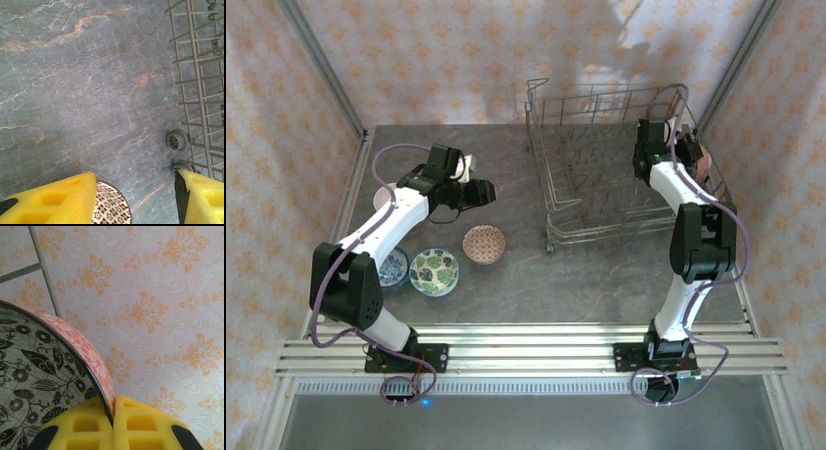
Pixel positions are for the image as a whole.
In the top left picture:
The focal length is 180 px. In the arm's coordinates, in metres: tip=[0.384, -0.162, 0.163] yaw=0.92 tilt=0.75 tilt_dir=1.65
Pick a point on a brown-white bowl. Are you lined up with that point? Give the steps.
Brown-white bowl: at (109, 207)
Going straight down, the gripper lands at: (66, 145)
Error right in the image ~ 0.036 m
Error up in the image ~ -0.069 m
Image right, in the arm's axes = (cos(yaw), sin(yaw)) = (cos(0.92), sin(0.92)) = (0.606, 0.796)
Image up, in the arm's axes = (-sin(yaw), cos(yaw)) = (-0.796, 0.606)
Move = error right * image right + error up * image up = 0.036 * (0.606, 0.796) + (-0.069) * (-0.796, 0.606) = (0.077, -0.013) m
Target = tip + move = (0.384, -0.162) + (0.077, -0.013) = (0.461, -0.175) m
Length of the move = sqrt(0.077**2 + (-0.013)**2) = 0.078 m
Lined up (within 0.02 m)? 0.078 >= 0.02, so no
